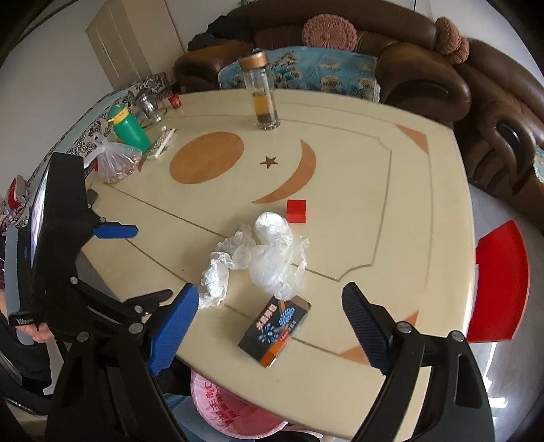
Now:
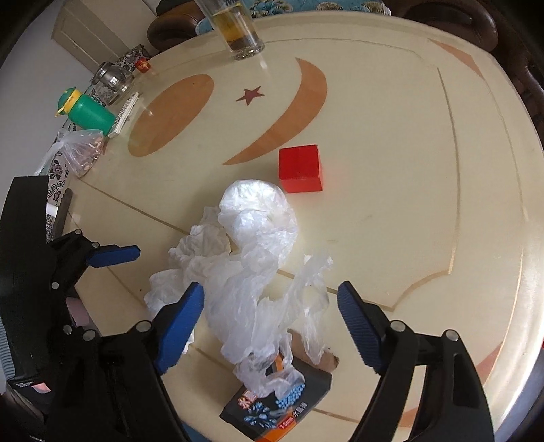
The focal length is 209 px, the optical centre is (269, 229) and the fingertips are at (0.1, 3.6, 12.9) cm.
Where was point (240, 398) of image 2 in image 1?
[257, 322]
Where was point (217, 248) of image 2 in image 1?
[249, 244]
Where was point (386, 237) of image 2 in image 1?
[335, 246]
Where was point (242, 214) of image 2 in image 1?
[269, 226]
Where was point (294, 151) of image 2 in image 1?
[294, 201]
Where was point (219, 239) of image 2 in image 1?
[252, 239]
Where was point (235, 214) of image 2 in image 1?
[265, 226]
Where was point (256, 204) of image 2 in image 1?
[275, 223]
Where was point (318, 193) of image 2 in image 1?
[303, 224]
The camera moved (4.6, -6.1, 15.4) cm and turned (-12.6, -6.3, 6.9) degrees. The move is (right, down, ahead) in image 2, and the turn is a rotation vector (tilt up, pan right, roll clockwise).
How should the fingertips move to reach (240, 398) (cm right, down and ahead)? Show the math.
Match in image 1: (257, 322)
Lens distortion: too large to triangulate
Depth ≈ 11.4 cm
Right of the camera ≈ -2.1 cm
Down from the camera ≈ 12.2 cm
Offset = (right, down, depth) − fingertips = (-2.1, 12.2, 11.4) − (0.1, 3.6, 12.9) = (-2.2, 8.6, -1.5) cm
Would the fingertips close on that exact spot? no
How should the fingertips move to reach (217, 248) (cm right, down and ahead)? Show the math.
Match in image 1: (249, 244)
Lens distortion: small
With the camera's turn undone = (249, 244) rotated by (12.6, 6.3, -6.9) degrees = (271, 199)
Disparity in x = 271 − 217 = 54 px
Pixels from centre = 271 − 269 = 2 px
Depth = (focal length × move right − pixels from centre × move ahead) ÷ disparity = (209 × 4.6 − 2 × 15.4) ÷ 54 = (961.4 − 30.8) ÷ 54 = 930.6 ÷ 54 = 17.2 cm
Right of the camera = (x − centre x) × depth ÷ focal length = (217 − 269) × 17.2 ÷ 209 = -4.3 cm
Down from the camera = (y − centre y) × depth ÷ focal length = (248 − 229) × 17.2 ÷ 209 = 1.6 cm
Offset = (right, down, depth) − fingertips = (-4.3, 1.6, 17.2) − (0.1, 3.6, 12.9) = (-4.4, -2.0, 4.3) cm
Would the fingertips close on that exact spot? no
